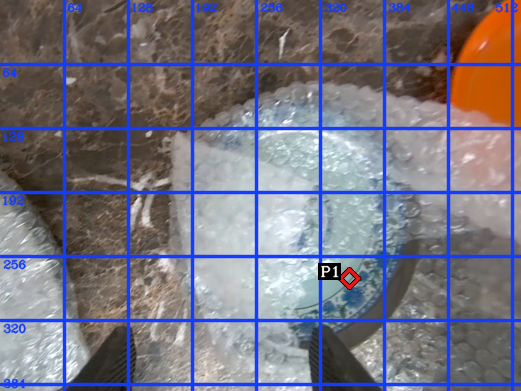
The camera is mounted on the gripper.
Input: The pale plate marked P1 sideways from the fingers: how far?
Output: Just about 8.4 centimetres to the right.
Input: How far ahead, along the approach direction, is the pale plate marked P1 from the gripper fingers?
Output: About 8.0 centimetres along the axis.
